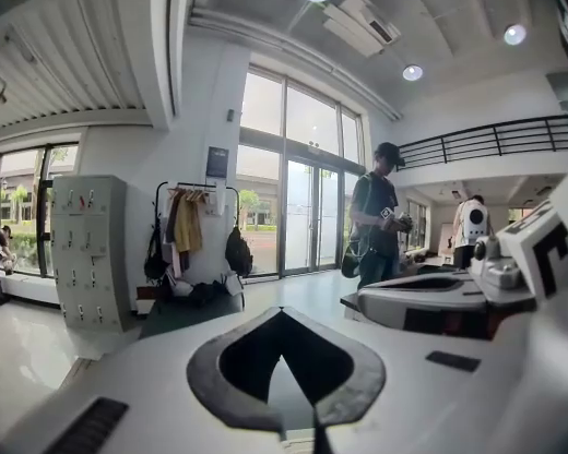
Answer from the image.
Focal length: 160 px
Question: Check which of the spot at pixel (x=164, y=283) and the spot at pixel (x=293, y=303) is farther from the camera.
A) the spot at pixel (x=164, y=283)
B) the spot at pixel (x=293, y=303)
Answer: B

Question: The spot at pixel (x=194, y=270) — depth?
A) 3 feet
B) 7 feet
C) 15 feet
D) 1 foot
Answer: B

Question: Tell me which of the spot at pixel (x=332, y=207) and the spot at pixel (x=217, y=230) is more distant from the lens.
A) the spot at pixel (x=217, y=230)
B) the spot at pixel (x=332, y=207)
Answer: B

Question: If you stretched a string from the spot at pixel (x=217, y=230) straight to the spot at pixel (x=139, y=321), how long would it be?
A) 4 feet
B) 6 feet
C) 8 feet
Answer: B

